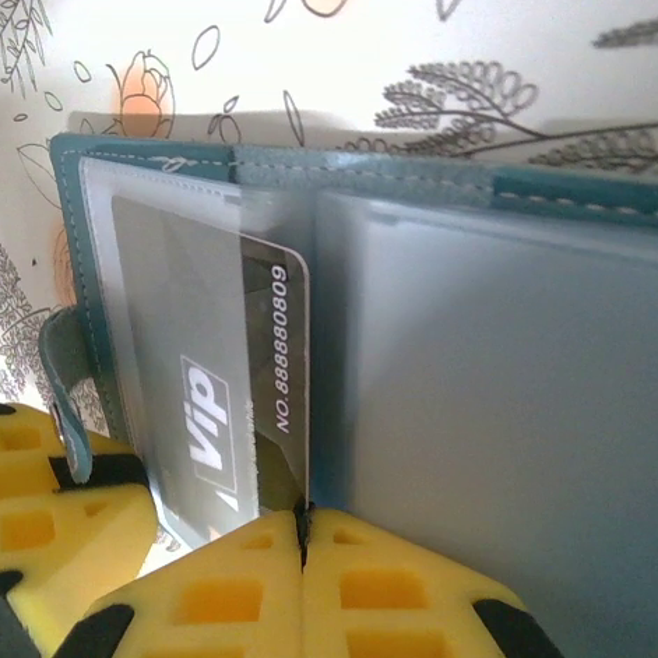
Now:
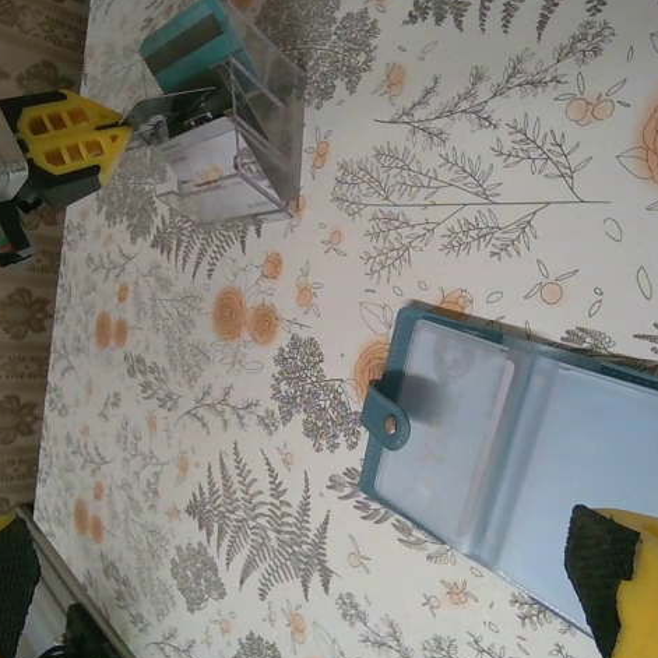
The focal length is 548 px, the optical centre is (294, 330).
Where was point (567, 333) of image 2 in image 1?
[391, 97]
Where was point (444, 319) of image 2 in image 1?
[124, 143]
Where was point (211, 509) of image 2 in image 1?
hidden
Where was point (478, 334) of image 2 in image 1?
[183, 166]
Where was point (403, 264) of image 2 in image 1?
[40, 33]
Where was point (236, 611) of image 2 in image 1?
hidden
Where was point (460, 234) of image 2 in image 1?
out of view
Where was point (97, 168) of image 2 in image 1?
out of view
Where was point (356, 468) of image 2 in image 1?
hidden
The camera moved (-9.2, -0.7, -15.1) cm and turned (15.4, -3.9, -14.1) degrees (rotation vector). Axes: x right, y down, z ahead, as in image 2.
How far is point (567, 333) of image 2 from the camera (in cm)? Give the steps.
Same point in image 1: (391, 97)
Lens distortion: small
With the camera's turn undone = (391, 97) rotated by (-15.4, 3.9, 14.1) degrees = (456, 286)
Shift in x = 456 - 567 = -111 px
Pixels from centre = 456 - 294 = 162 px
Depth = (focal length * move right - pixels from centre * move ahead) / shift = (548 * (-9.2) - 162 * (-15.1)) / (-111) = (-5041.6 - (-2446.2)) / (-111) = -2595.4 / (-111) = 23.4 cm
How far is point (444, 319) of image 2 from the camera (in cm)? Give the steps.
Same point in image 1: (124, 143)
Lens distortion: small
With the camera's turn undone = (124, 143) rotated by (-15.4, 3.9, 14.1) degrees = (202, 269)
Shift in x = 202 - 444 = -242 px
Pixels from centre = 202 - 294 = -92 px
Depth = (focal length * move right - pixels from centre * move ahead) / shift = (548 * (-9.2) - (-92) * (-15.1)) / (-242) = (-5041.6 - 1389.2) / (-242) = -6430.8 / (-242) = 26.6 cm
